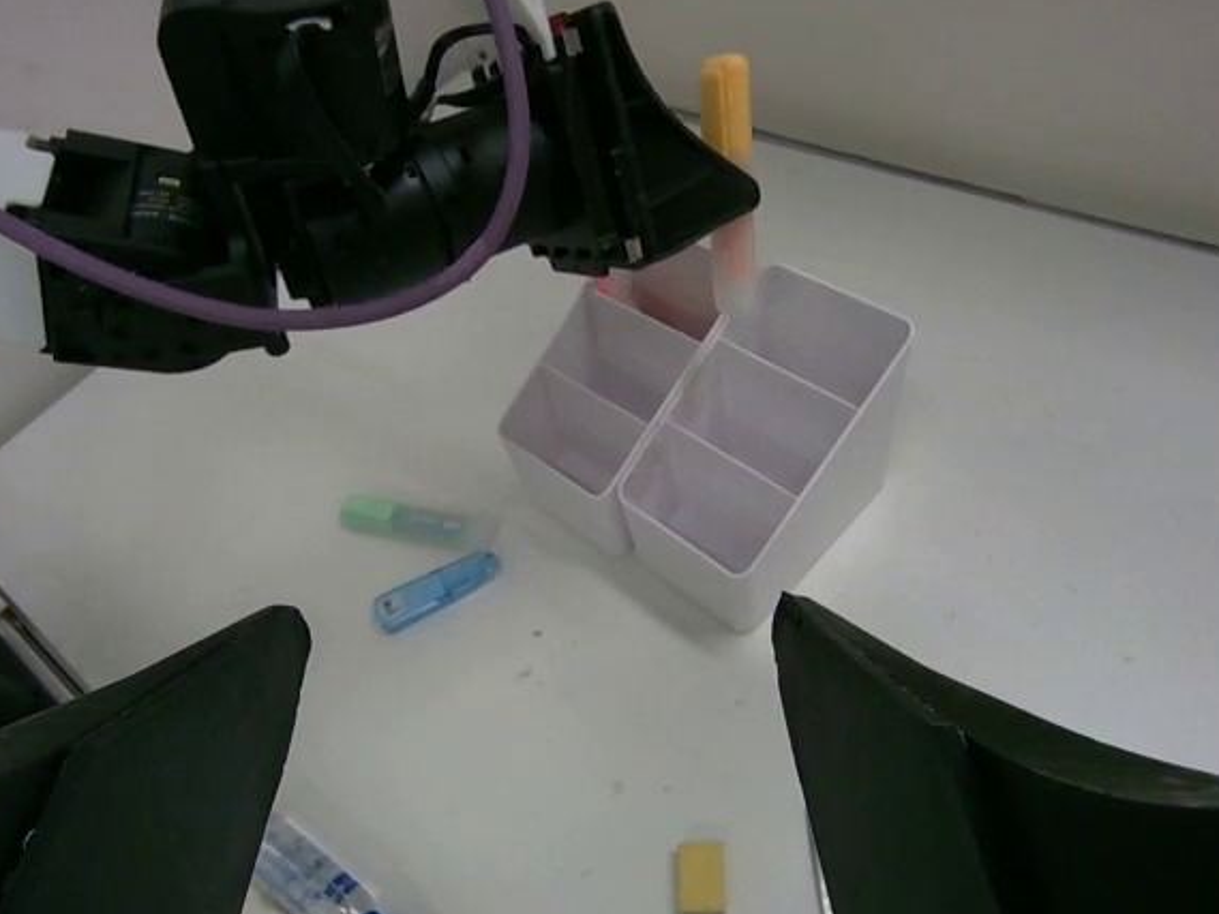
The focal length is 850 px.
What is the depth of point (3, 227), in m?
0.26
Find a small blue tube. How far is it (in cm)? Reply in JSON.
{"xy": [438, 589], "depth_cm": 54.1}
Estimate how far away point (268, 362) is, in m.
0.72
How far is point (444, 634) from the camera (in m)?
0.54
